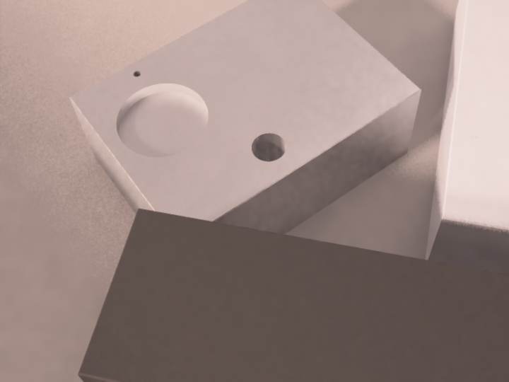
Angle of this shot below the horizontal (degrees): 58
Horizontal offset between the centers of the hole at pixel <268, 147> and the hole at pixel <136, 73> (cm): 8.7
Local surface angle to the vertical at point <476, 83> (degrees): 90
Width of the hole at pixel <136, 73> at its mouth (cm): 0.4
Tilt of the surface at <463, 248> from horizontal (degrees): 90
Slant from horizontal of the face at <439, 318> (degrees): 0
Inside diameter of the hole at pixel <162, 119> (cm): 4.8
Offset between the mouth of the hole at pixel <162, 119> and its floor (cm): 0.7
